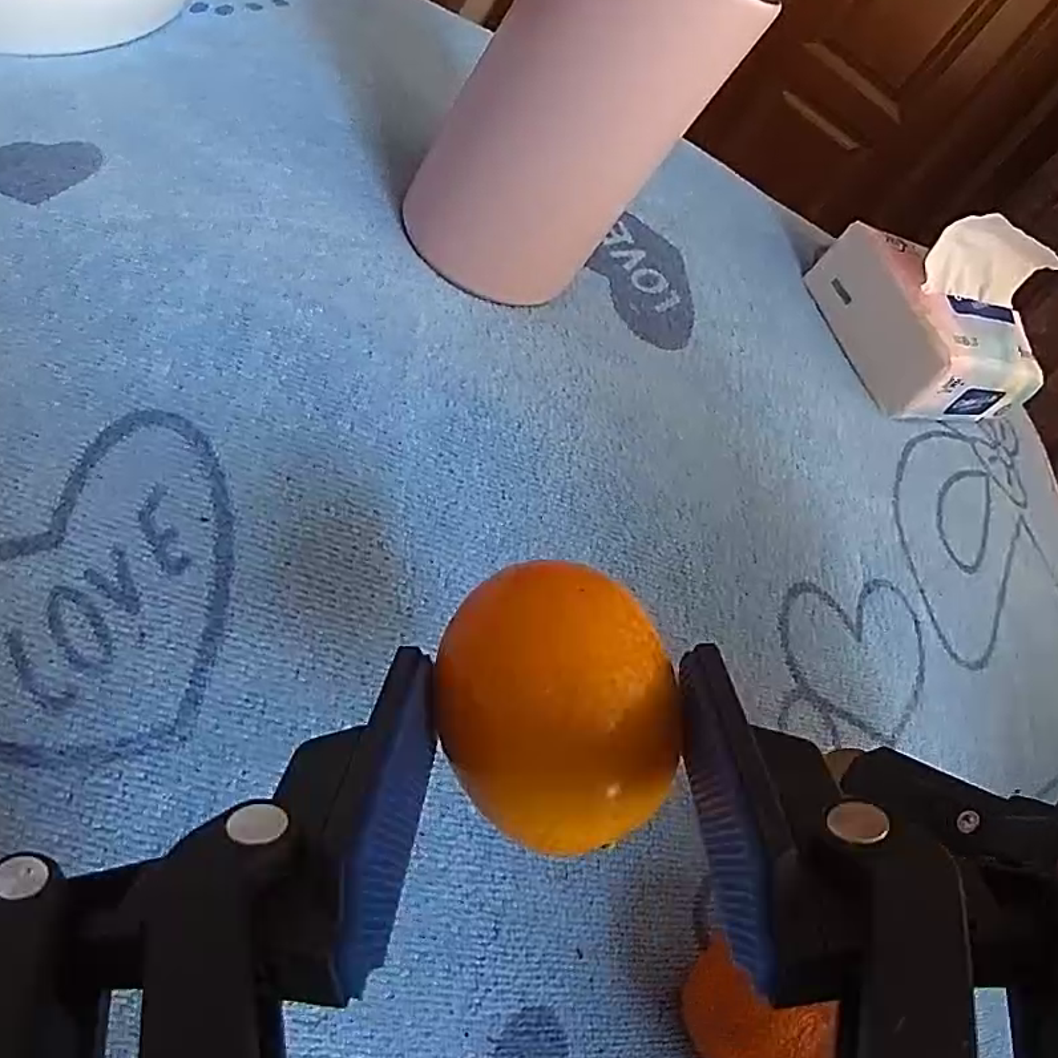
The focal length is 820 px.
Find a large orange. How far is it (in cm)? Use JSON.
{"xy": [553, 687], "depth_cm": 10.5}
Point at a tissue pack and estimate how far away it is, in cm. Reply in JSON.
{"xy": [923, 346], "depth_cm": 34.6}
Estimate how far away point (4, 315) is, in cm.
15.3
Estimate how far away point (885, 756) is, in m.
0.17
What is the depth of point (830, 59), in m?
1.06
